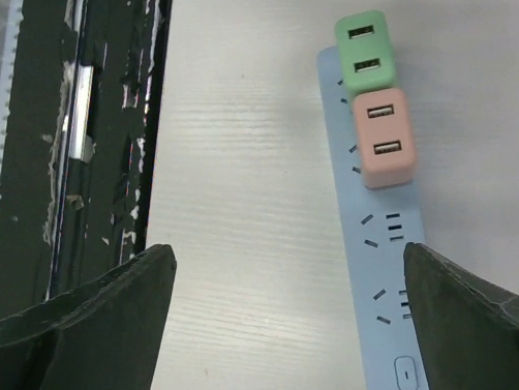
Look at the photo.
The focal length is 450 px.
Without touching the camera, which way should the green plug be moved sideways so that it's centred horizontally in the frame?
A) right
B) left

B

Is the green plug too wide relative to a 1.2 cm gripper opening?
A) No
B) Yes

B

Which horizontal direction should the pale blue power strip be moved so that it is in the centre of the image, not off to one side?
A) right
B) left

B

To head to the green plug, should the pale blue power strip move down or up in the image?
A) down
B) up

B

